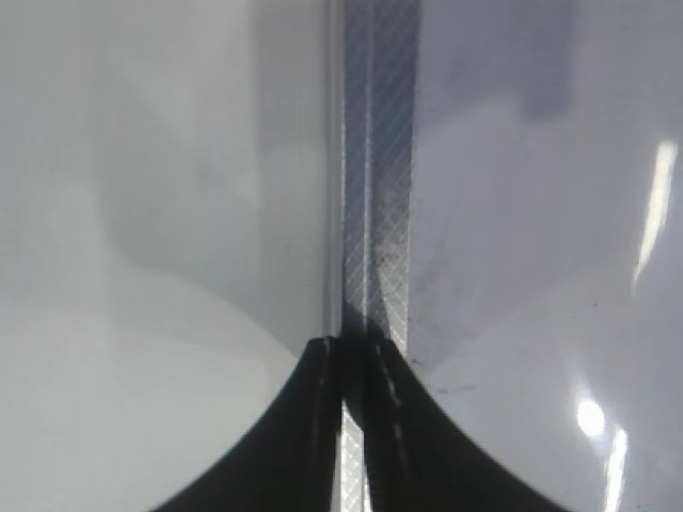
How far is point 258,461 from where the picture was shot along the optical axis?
0.072m

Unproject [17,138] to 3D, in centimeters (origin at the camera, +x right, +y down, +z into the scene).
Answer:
(-6.4, -2.0, 10.5)

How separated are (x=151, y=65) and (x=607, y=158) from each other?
10.1cm

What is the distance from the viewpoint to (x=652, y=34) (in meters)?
0.116

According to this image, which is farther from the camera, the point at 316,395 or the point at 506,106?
the point at 506,106

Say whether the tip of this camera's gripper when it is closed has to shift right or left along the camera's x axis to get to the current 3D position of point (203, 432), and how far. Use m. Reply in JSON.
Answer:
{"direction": "left", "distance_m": 0.036}

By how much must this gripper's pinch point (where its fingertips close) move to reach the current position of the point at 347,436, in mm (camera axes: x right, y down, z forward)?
(-1, 11, 2)

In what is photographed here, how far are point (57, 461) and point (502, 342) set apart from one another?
10.8 cm

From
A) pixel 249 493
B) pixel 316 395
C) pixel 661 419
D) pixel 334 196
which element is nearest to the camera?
pixel 249 493

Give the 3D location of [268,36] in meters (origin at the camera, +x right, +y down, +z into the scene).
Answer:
(-0.015, -0.041, 0.108)

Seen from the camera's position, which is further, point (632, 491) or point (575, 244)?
point (632, 491)

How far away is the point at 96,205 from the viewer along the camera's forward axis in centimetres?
11.0

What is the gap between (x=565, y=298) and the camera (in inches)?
5.00

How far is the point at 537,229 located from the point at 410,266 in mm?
31

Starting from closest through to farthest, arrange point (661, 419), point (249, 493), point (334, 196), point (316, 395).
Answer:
point (249, 493)
point (316, 395)
point (334, 196)
point (661, 419)

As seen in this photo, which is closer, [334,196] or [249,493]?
[249,493]

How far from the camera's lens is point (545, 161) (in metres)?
0.117

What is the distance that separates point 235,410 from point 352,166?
0.066 m

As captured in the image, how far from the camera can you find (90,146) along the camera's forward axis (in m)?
0.108

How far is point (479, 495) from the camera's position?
63mm

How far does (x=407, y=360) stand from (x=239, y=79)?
74 millimetres

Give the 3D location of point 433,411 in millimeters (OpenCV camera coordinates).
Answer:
(15, 28, 86)

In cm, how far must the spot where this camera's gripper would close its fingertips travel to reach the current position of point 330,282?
2.6

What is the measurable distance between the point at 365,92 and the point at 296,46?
18mm

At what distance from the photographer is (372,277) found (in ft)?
0.374

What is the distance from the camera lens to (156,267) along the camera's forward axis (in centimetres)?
11.6

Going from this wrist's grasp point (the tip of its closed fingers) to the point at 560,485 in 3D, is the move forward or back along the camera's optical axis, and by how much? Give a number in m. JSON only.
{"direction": "forward", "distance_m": 0.025}
